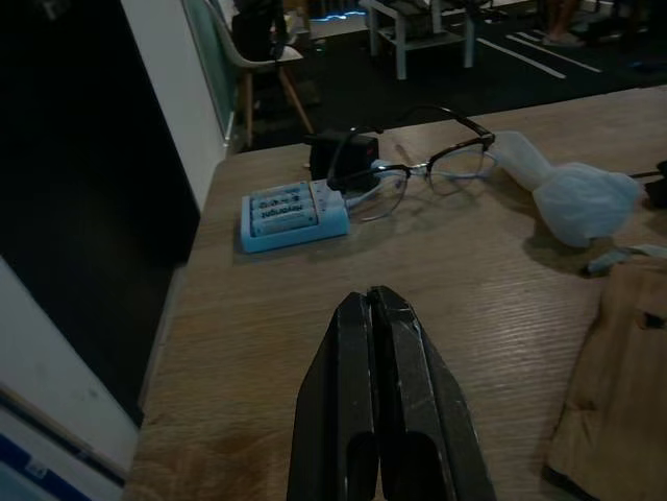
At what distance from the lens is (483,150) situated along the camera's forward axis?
34.4cm

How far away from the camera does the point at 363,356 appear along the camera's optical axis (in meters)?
0.08

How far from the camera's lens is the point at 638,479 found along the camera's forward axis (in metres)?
0.17

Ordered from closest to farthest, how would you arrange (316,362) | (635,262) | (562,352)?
(316,362) < (562,352) < (635,262)

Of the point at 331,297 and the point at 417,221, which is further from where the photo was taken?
the point at 417,221

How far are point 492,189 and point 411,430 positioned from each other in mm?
325

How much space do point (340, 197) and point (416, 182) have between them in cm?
8.7

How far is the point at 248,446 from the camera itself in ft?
0.68

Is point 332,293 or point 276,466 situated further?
point 332,293

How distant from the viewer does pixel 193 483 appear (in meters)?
0.20

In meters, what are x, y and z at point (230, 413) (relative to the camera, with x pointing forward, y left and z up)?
(0.224, 0.054, -0.086)

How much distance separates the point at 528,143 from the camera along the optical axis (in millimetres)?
330

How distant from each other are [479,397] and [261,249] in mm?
188

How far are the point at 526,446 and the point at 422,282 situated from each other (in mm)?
116

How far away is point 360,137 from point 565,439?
269 millimetres

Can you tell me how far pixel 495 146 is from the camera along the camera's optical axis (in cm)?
35.8

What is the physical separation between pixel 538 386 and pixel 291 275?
6.67 inches

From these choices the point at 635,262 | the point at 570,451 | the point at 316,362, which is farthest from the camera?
the point at 635,262

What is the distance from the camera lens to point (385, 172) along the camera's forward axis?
349 millimetres

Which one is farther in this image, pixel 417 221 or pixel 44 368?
pixel 44 368

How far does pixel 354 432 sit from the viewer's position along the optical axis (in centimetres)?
6.7

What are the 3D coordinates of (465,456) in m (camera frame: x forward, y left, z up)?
(0.063, -0.019, -0.031)

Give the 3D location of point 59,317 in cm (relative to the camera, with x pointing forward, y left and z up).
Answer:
(68.8, 43.9, -11.0)
